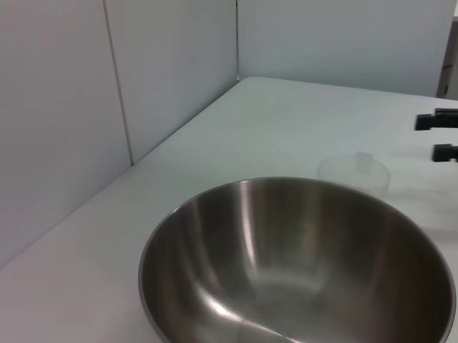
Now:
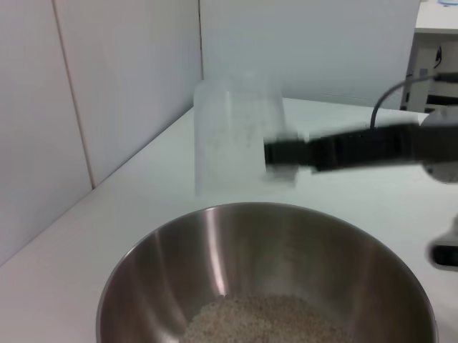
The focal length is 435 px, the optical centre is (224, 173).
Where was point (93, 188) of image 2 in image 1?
[132, 164]
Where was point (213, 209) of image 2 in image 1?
[246, 182]
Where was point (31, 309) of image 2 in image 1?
[81, 266]
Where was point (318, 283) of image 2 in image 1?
[342, 251]
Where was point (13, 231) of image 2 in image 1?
[64, 198]
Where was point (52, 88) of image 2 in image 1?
[100, 70]
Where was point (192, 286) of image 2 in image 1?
[225, 250]
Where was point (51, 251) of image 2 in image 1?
[96, 218]
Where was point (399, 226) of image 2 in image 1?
[422, 205]
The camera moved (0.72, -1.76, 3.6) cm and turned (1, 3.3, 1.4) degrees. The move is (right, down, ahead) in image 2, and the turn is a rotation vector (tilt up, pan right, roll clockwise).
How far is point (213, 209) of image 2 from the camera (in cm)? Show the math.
In image 1: (246, 182)
Lens distortion: small
With the camera's turn undone = (246, 182) rotated by (-1, -3.3, -1.4) degrees = (221, 189)
Disparity in y = 189 − 209 = -20 px
Pixels from centre = 189 − 173 = 16 px
Depth = (focal length × move down − pixels from centre × move ahead) / disparity = (435 × (-1.76) − 16 × 3.6) / (-20) = (-765.6 − 57.6) / (-20) = -823.2 / (-20) = 41.2 cm
